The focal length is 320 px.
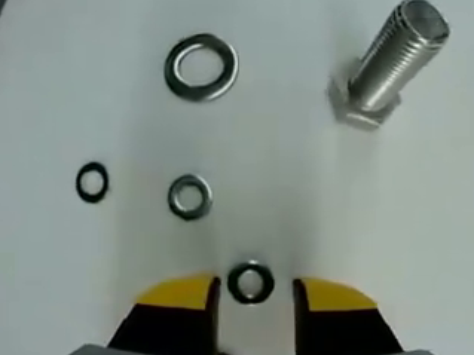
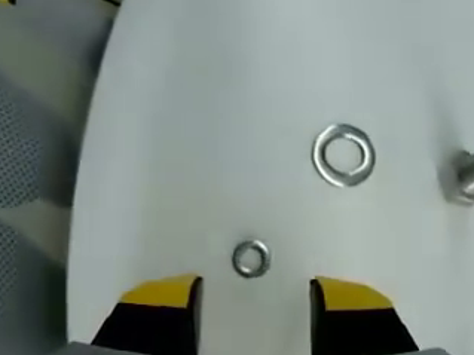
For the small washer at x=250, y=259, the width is 2 cm.
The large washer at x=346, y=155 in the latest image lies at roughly 16 cm from the camera.
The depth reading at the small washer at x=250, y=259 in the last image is 15 cm.
